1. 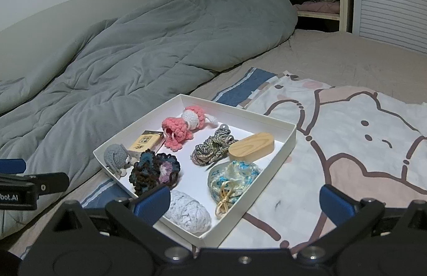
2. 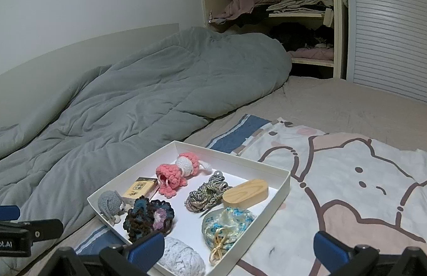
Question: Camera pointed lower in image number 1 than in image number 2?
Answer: Yes.

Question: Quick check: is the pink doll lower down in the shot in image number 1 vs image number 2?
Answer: No.

